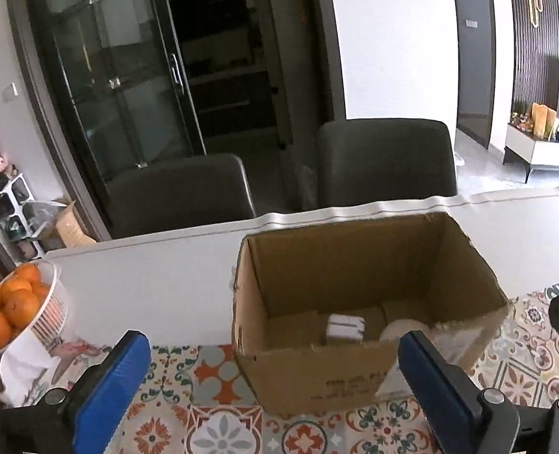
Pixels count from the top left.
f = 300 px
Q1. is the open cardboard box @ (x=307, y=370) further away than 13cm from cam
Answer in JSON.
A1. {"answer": true}

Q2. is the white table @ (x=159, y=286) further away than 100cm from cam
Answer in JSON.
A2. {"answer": false}

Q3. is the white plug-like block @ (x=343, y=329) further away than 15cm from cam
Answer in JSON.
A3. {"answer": true}

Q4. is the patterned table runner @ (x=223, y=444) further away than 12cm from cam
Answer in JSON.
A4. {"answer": true}

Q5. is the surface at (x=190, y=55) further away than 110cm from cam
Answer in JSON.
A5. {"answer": true}

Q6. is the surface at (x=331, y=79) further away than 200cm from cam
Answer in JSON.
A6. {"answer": false}

